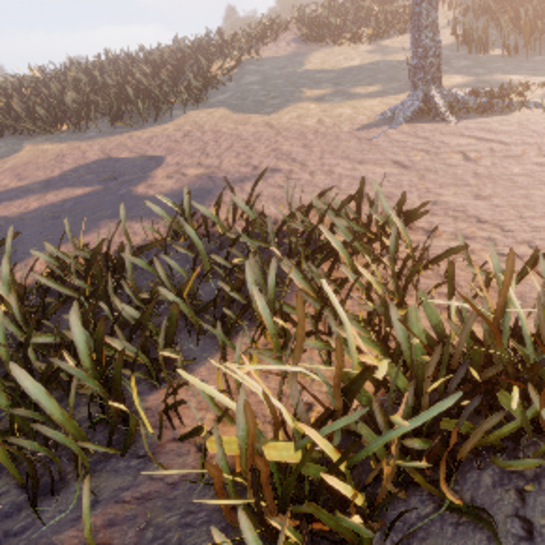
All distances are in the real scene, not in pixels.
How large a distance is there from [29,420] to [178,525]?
2.03 meters

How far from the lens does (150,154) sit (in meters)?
13.9

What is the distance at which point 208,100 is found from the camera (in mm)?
18401

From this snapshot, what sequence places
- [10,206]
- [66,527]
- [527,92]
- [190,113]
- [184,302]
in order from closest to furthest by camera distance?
[66,527] < [184,302] < [10,206] < [527,92] < [190,113]

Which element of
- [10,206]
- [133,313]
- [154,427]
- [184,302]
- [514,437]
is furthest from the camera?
[10,206]

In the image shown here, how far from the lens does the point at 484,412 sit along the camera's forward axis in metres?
4.30

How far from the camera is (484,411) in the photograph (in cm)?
392

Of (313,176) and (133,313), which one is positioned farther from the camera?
(313,176)

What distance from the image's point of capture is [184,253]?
8.39 meters

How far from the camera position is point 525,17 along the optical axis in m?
19.4

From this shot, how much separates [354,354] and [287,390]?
98 cm

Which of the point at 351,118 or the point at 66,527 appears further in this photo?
the point at 351,118

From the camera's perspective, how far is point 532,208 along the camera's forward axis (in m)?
7.71

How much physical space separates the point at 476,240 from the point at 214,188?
5.35 meters

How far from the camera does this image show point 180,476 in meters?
4.45

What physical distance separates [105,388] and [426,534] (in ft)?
9.38

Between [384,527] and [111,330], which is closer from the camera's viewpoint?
[384,527]

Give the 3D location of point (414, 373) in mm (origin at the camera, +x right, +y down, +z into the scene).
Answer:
(1040, 722, 4281)

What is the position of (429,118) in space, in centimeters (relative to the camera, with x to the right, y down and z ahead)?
(363, -356, 1317)

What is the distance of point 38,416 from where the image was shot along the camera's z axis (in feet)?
15.2

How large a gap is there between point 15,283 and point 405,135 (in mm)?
7859

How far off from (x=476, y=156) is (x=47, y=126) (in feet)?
38.4

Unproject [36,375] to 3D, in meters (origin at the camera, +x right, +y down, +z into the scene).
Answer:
(-2.09, 0.91, 6.18)
